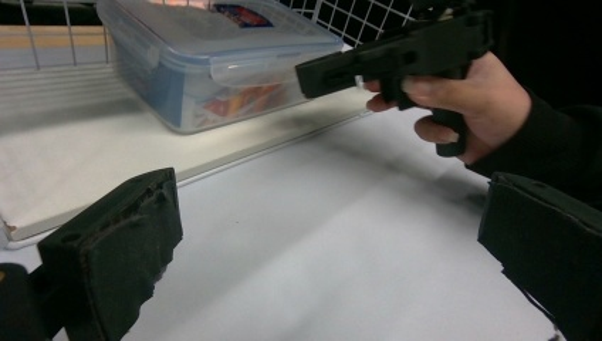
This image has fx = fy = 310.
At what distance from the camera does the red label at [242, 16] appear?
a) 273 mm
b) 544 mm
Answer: a) 273 mm
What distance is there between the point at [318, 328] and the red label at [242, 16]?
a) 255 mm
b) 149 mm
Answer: a) 255 mm
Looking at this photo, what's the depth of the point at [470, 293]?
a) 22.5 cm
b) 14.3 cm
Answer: a) 22.5 cm
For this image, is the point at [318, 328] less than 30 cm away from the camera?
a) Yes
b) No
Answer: a) Yes
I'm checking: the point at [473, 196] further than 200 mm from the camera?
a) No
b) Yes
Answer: b) Yes
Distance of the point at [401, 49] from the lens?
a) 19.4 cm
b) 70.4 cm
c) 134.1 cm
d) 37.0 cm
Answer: a) 19.4 cm
